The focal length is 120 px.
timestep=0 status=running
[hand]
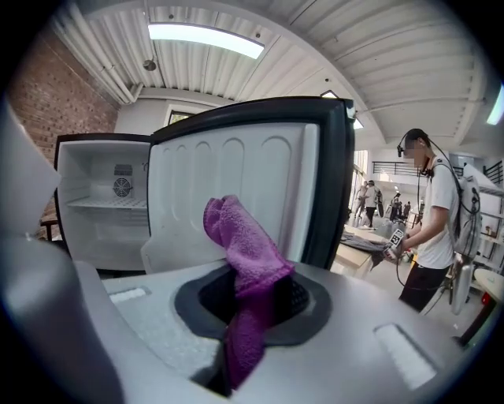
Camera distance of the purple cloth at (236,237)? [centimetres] approx. 9.5 centimeters
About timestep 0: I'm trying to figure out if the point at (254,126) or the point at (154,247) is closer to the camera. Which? the point at (254,126)
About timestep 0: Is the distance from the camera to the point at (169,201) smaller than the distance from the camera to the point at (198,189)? no
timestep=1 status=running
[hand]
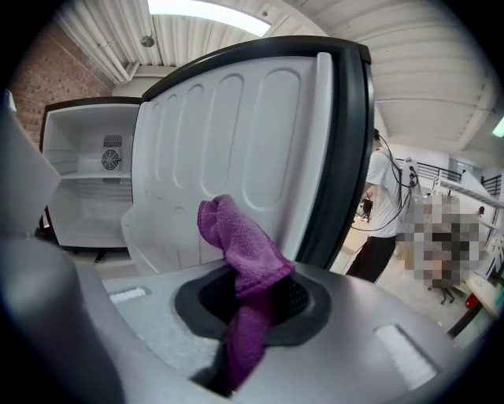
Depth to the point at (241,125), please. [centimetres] approx. 10.0 centimeters
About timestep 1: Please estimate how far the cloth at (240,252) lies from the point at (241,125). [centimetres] approx. 11.1 centimeters
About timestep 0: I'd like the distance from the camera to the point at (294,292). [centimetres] approx. 6.6 centimeters
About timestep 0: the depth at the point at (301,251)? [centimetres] approx. 11.5 centimeters
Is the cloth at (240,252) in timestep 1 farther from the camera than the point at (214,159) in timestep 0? no
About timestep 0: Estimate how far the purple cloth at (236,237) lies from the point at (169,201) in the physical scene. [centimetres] approx. 20.3 centimeters
